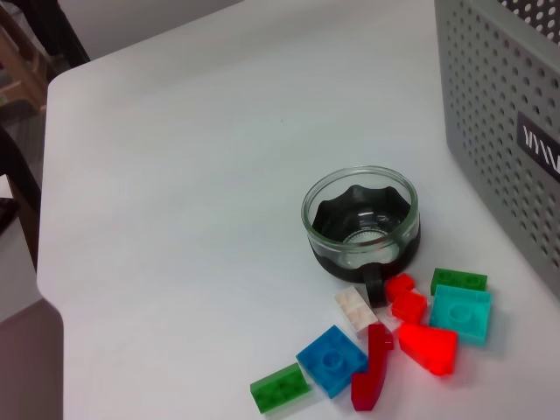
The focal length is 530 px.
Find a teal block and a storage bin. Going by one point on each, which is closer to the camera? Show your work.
Teal block: pixel (460, 312), depth ≈ 31.9 cm
Storage bin: pixel (500, 105), depth ≈ 28.9 cm
Compare the depths: 28.9 < 31.9
Answer: storage bin
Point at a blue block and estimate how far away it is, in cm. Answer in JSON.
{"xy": [332, 360], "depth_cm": 31.9}
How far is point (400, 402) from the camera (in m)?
0.302
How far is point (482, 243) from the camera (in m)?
0.361
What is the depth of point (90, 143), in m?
0.591
